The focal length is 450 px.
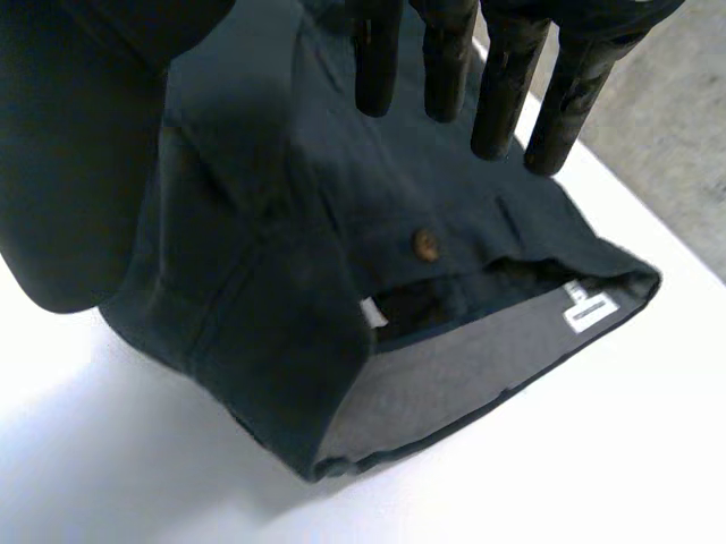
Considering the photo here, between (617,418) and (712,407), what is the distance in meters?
0.131

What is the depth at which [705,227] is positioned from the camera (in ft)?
1.902

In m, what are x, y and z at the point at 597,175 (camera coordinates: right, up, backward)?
(0.315, 0.123, -0.587)

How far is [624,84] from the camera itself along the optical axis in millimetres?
607

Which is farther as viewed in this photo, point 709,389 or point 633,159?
point 633,159

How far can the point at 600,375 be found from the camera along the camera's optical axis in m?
0.284

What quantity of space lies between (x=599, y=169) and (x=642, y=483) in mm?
478

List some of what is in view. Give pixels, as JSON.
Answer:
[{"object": "shorts", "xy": [294, 305]}]

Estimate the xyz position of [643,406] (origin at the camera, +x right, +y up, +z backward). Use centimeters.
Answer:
(18.6, -9.0, -28.9)

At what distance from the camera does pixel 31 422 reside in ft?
0.593

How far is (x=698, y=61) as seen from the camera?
55.0cm

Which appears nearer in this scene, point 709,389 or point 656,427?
point 656,427

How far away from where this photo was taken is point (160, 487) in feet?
0.593

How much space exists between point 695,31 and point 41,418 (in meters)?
0.744

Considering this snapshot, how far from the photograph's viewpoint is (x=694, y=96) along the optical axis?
0.558m

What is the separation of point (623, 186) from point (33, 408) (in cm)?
69.3

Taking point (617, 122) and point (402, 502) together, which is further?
point (617, 122)

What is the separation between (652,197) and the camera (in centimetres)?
61.2
